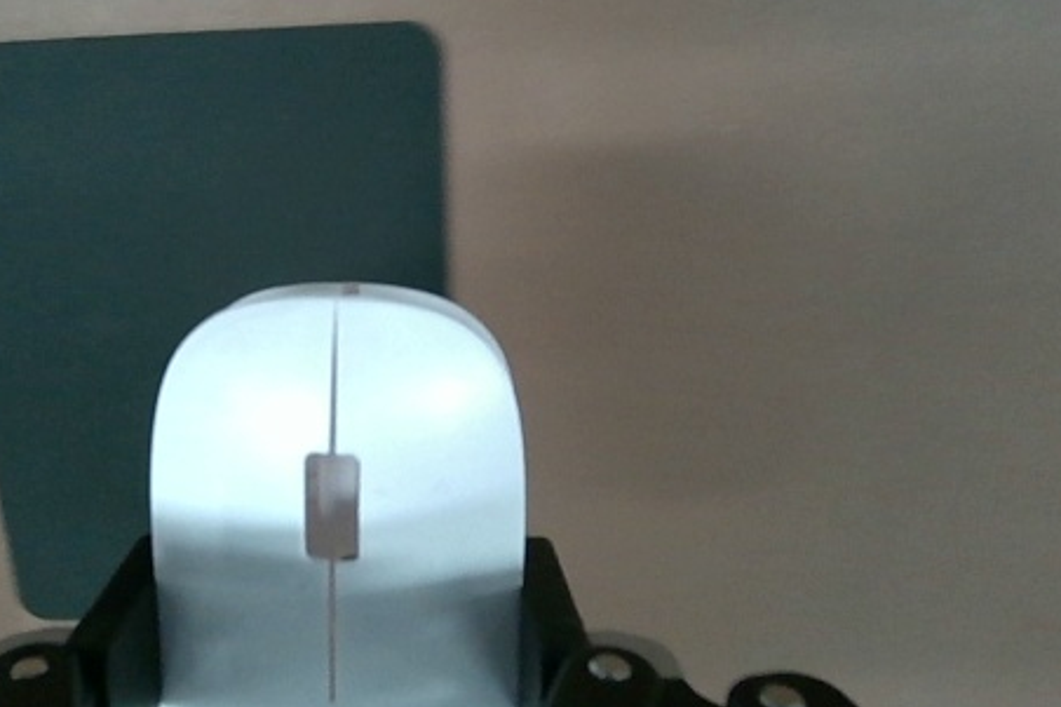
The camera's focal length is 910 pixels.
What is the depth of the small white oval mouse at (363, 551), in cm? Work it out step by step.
Actual span ≈ 5.4 cm
Endpoints: (156, 551), (522, 551)
Span in pixels = 522 - 156 = 366 px
Depth = focal length · actual span / span in pixels = 910 · 5.4 / 366 = 13.4 cm
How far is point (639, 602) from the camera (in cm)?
32.3
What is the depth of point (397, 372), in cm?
13.0
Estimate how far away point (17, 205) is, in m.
0.288
